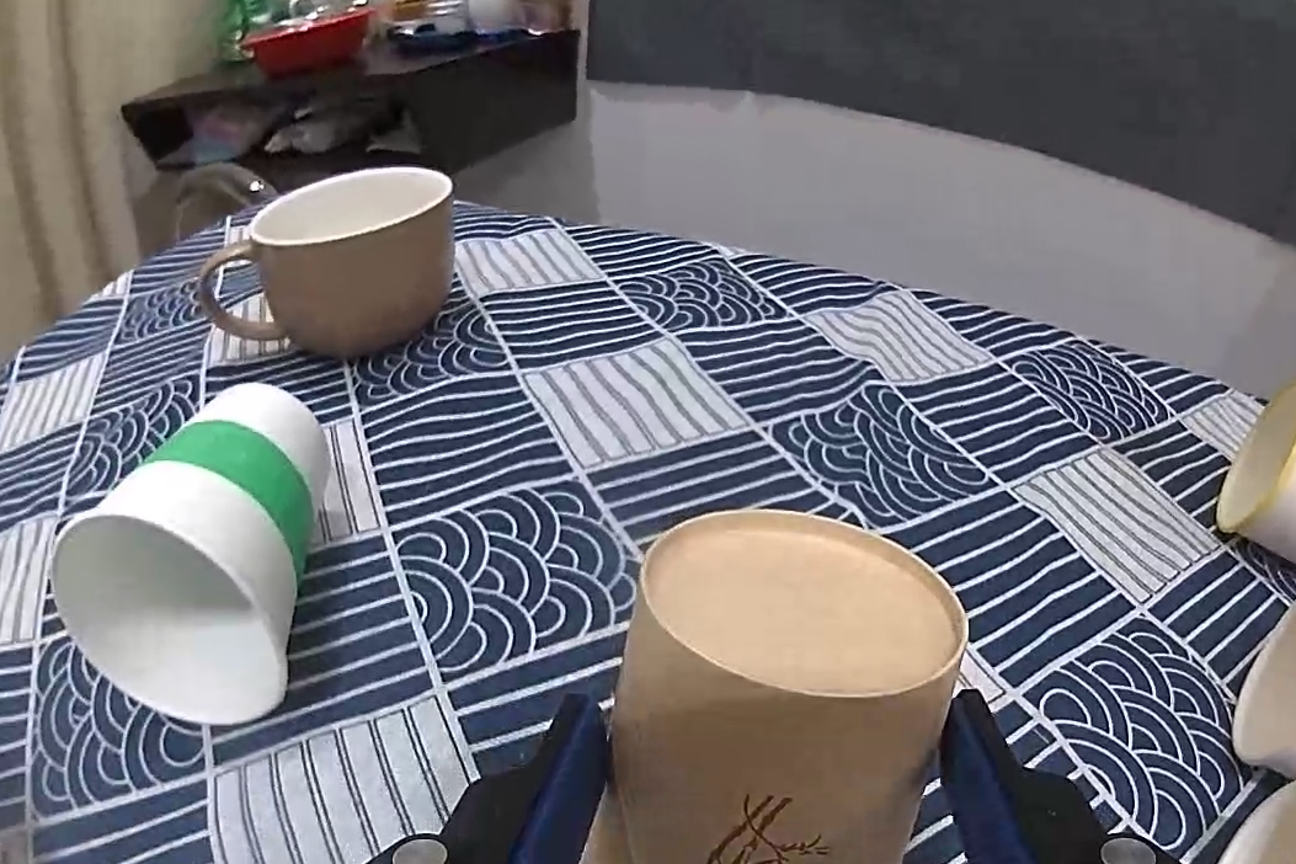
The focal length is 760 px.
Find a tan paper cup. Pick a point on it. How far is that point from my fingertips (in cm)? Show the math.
Where the fingertips would meet: pixel (765, 733), depth ≈ 12.9 cm
Tan paper cup: pixel (795, 650), depth ≈ 10.0 cm
Forward = object depth - fingertip depth = 10.0 - 12.9 = -2.9 cm
Right of the fingertips ≈ 0.4 cm
Down from the fingertips ≈ -2.0 cm
Straight-line distance = sqrt(forward^2 + right^2 + down^2) = sqrt((-2.9)^2 + 0.4^2 + (-2.0)^2) = 3.5 cm
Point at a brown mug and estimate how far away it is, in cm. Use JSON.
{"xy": [357, 250], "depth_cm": 26.7}
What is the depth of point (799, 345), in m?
0.358
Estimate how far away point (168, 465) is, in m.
0.152
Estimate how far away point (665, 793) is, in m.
0.105
